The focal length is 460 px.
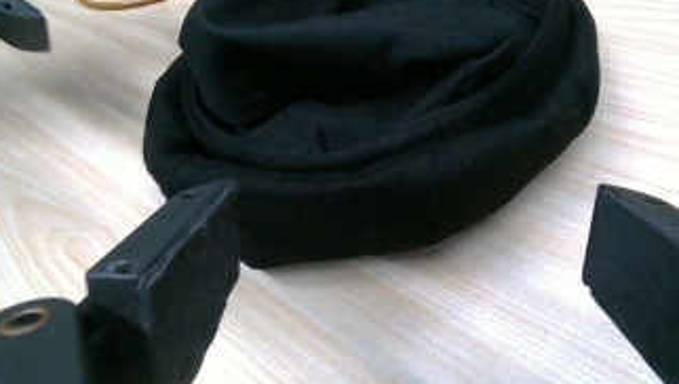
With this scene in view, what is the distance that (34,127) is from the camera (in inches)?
11.62

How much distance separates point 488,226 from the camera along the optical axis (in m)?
0.183

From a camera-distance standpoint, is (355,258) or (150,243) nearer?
(150,243)

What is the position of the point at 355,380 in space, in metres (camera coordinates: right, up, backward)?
(0.006, -0.063, -0.157)

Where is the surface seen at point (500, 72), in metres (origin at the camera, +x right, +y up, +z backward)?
(0.061, 0.045, -0.166)

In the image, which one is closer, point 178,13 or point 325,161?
point 325,161

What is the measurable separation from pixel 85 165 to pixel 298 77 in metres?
0.144

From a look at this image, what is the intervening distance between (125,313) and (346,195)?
99 mm

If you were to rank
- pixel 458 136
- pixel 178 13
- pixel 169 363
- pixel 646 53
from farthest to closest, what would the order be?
pixel 178 13 > pixel 646 53 > pixel 458 136 > pixel 169 363

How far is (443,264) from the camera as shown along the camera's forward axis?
0.177m

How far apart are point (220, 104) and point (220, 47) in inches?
0.93

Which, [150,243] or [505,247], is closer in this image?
[150,243]

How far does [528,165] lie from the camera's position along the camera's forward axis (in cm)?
16.5

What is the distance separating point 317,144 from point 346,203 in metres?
0.032

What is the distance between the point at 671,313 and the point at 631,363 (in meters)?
0.087

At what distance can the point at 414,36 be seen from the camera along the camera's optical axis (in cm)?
17.7

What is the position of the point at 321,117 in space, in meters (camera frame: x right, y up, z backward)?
(-0.007, 0.031, -0.190)

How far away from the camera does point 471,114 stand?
0.160m

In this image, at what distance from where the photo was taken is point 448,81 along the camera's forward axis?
0.555ft

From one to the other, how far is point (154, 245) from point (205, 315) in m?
0.018

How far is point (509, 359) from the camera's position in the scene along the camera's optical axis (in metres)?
0.150

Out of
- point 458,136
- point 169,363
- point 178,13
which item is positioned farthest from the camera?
point 178,13

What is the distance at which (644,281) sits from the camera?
3.05 inches
